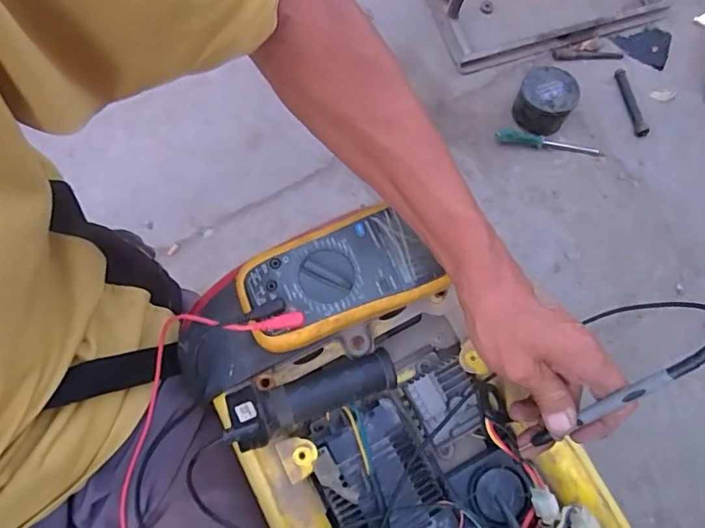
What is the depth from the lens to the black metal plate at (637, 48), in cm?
129.7
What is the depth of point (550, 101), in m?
1.144
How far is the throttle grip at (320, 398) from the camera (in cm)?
41.7
